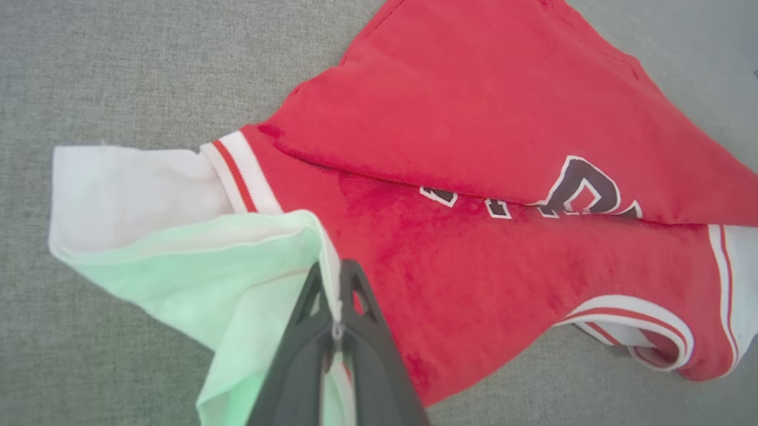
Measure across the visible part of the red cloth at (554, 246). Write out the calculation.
Real size ~ 24.1 cm
Edge pixels: (355, 39), (671, 368)
Size in pixels = sqrt((671 - 355)**2 + (368 - 39)**2) = 456 px
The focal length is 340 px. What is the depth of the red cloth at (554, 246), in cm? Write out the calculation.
Depth = focal length * real size / size in pixels = 340 * 24.1 / 456 = 18.0 cm
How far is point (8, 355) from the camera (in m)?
0.11
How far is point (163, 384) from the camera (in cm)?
12.4
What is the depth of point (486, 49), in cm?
21.3
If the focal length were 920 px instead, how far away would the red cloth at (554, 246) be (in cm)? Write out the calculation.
Depth = focal length * real size / size in pixels = 920 * 24.1 / 456 = 48.6 cm
